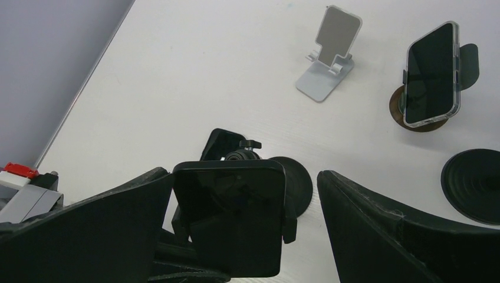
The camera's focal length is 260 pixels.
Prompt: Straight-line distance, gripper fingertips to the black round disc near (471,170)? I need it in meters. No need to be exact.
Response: about 0.42 meters

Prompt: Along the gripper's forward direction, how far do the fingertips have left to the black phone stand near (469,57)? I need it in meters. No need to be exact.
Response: about 0.21 meters

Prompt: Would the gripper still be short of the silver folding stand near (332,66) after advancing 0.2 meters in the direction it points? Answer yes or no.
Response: yes

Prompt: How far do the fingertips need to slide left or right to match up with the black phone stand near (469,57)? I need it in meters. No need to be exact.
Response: right: 0.29 meters

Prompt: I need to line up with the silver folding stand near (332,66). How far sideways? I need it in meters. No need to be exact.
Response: right: 0.15 meters

